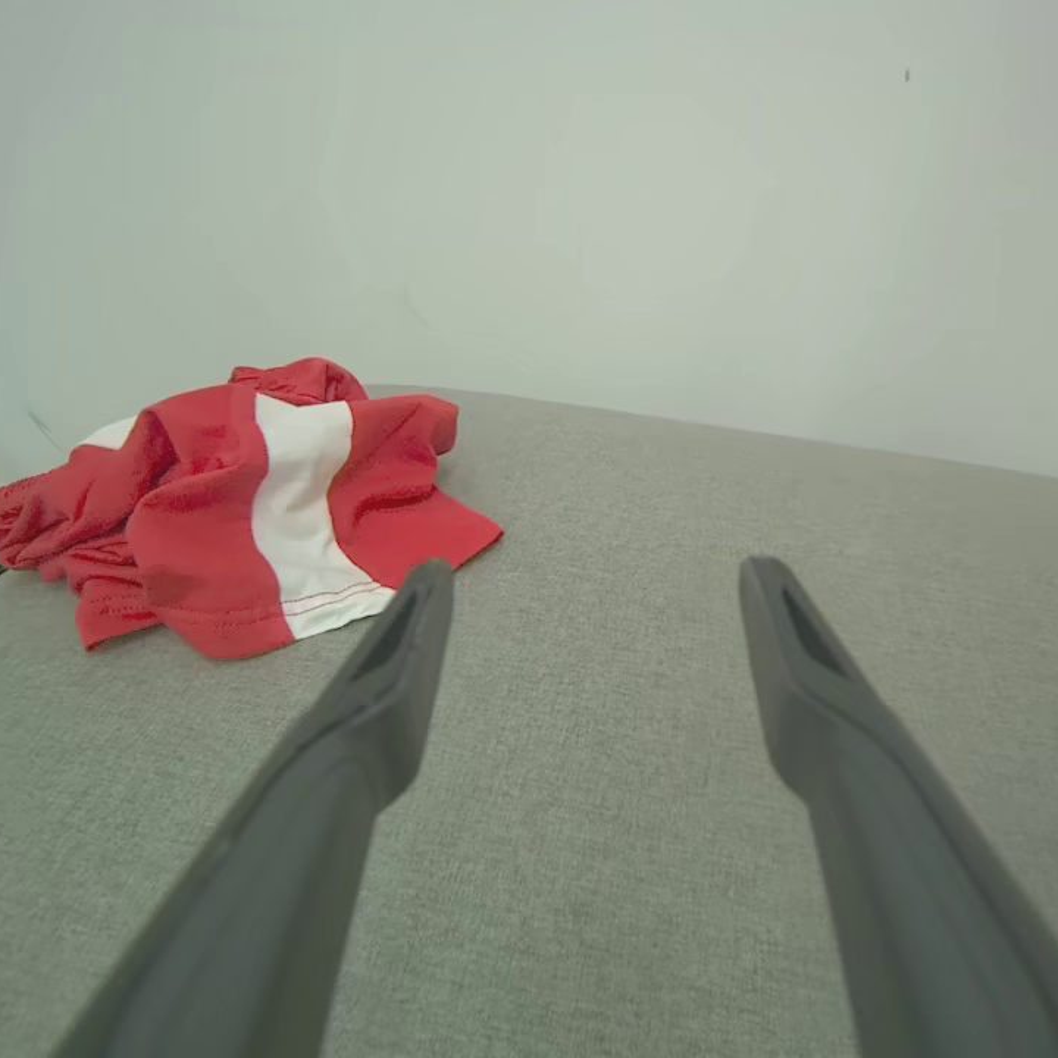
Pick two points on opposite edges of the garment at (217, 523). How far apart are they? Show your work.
True size ≈ 18.3 cm
Edge pixels: (67, 580), (454, 435)
Apparent size = √((454 − 67)² + (580 − 435)²) = 413 px
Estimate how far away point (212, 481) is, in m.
0.27
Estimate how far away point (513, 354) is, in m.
0.68
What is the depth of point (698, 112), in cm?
56.4
